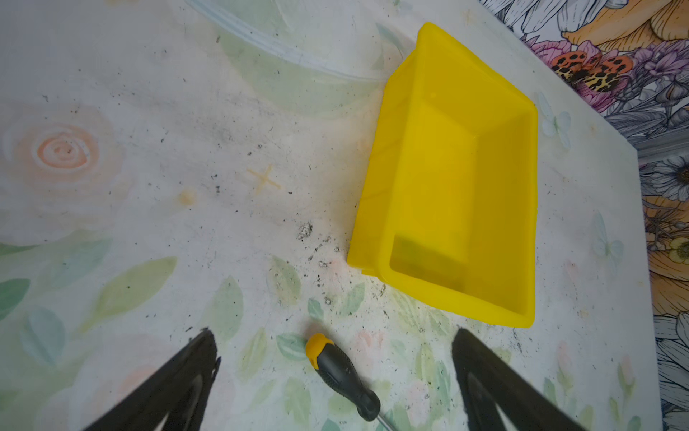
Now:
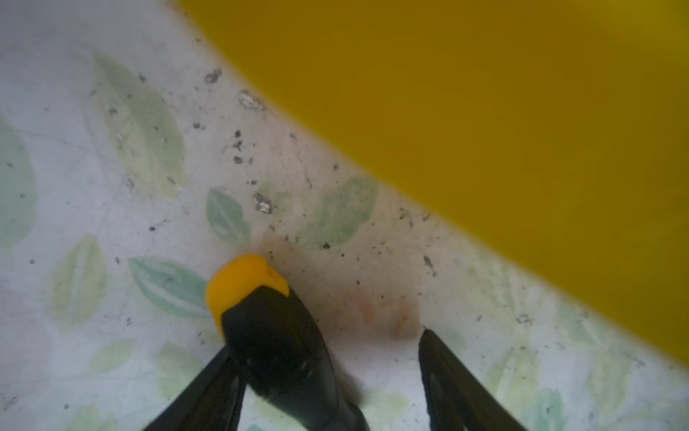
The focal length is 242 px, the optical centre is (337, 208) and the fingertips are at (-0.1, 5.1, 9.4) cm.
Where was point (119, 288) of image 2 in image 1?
[271, 352]
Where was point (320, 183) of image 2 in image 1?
[346, 289]
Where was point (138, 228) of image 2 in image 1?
[281, 320]
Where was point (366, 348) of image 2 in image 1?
[370, 358]
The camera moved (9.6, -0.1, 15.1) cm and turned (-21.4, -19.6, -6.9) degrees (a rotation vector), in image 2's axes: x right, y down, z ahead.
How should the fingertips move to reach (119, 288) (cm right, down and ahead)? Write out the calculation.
Match in image 1: (271, 352)
Lens distortion: small
With the camera's turn undone = (271, 352) rotated by (21.4, 19.6, 6.9) degrees = (350, 242)
Shift in x = 350 - 119 = 231 px
Pixels from centre = 350 - 337 = 13 px
Depth = (focal length * move right - pixels from centre * move ahead) / shift = (242 * 9.6 - 13 * 15.1) / 231 = (2323.2 - 196.3) / 231 = 2126.9 / 231 = 9.2 cm
Right of the camera = (x - centre x) * depth / focal length = (119 - 337) * 9.2 / 242 = -8.3 cm
Down from the camera = (y - centre y) * depth / focal length = (288 - 208) * 9.2 / 242 = 3.0 cm
From the fingertips = (right, down, depth) - fingertips = (-8.3, 3.0, 9.2) - (-0.1, 5.1, 9.4) = (-8.2, -2.1, -0.2) cm
Between the fingers? no
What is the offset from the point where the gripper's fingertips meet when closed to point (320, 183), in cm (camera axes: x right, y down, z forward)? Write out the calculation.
Match in image 1: (346, 289)
Lens distortion: small
With the camera's turn undone = (346, 289) rotated by (21.4, 19.6, 6.9) degrees = (427, 203)
Shift in x = 427 - 320 = 107 px
Pixels from centre = 427 - 337 = 90 px
Depth = (focal length * move right - pixels from centre * move ahead) / shift = (242 * 9.6 - 90 * 15.1) / 107 = (2323.2 - 1359) / 107 = 964.2 / 107 = 9.0 cm
Right of the camera = (x - centre x) * depth / focal length = (320 - 337) * 9.0 / 242 = -0.6 cm
Down from the camera = (y - centre y) * depth / focal length = (183 - 208) * 9.0 / 242 = -0.9 cm
From the fingertips = (right, down, depth) - fingertips = (-0.6, -0.9, 9.0) - (-0.1, 5.1, 9.4) = (-0.5, -6.0, -0.4) cm
Between the fingers? no
